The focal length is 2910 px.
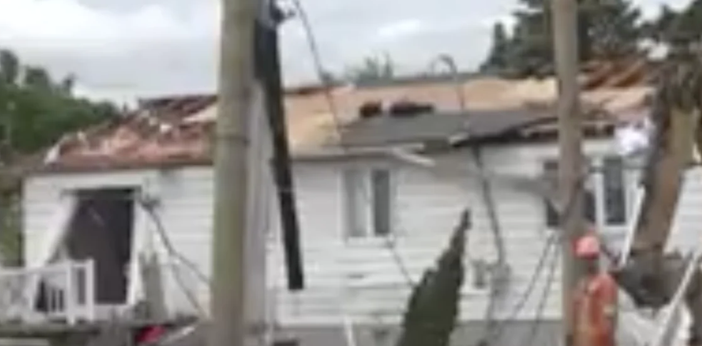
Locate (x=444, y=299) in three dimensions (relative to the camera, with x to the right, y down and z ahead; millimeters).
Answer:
(1111, 1512, 34781)

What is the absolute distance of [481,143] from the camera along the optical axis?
4362cm

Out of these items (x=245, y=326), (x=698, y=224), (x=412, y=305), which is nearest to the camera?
(x=245, y=326)

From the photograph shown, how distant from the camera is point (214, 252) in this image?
2000 cm

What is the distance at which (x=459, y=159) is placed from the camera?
145 ft

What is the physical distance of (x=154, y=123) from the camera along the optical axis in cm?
4862

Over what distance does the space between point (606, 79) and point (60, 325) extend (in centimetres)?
1043

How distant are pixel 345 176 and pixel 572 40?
65.3ft

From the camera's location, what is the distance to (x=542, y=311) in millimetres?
41354

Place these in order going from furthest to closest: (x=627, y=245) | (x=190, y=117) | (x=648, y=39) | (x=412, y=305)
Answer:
1. (x=648, y=39)
2. (x=190, y=117)
3. (x=412, y=305)
4. (x=627, y=245)

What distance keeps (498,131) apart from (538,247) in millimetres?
1873

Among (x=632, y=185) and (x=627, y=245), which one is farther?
(x=632, y=185)

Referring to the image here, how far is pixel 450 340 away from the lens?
1404 inches

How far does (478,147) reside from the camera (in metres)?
43.7

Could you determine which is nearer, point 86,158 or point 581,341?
point 581,341

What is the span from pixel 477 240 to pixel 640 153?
16.8 m

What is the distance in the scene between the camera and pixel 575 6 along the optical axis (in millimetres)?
26453

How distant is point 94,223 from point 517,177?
24.6 feet

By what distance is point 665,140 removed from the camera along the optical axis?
2378cm

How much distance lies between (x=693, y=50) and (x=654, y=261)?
2452 centimetres

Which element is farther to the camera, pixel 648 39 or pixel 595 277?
pixel 648 39

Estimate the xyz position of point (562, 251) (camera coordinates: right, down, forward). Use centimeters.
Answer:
(187, 69, 2567)

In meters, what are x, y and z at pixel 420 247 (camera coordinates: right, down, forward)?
(1.06, 1.13, 44.52)
